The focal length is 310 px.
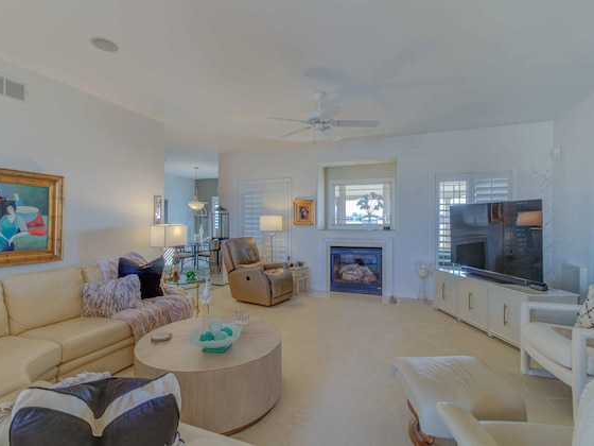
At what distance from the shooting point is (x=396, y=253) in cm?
548

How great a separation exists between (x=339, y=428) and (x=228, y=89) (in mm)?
3266

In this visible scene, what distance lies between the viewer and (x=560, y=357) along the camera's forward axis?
2307 mm

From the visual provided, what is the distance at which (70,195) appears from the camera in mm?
3300

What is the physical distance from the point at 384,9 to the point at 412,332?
332 cm

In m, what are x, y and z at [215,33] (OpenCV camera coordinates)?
(-0.63, -1.45, 2.36)

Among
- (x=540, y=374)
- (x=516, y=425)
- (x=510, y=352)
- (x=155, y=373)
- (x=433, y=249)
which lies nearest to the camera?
(x=516, y=425)

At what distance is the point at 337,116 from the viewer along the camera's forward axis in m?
4.31

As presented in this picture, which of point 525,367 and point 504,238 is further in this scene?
point 504,238

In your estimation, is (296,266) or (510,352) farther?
(296,266)

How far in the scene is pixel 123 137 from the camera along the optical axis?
3.93 metres

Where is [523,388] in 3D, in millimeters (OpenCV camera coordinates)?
(1842, 1345, 2629)

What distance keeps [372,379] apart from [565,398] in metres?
1.44

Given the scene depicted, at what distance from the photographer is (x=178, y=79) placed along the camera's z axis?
10.2 ft

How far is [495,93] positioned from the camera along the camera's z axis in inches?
142

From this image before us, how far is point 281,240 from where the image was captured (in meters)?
6.27

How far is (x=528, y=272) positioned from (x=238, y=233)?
4884mm

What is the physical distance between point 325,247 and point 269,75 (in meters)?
3.56

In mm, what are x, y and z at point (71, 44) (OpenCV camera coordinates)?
(-1858, -1473, 2481)

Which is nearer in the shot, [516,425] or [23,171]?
[516,425]

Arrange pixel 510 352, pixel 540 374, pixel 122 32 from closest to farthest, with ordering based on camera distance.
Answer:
1. pixel 122 32
2. pixel 540 374
3. pixel 510 352

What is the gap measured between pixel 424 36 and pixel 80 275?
3755mm

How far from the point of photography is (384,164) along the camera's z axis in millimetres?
5920
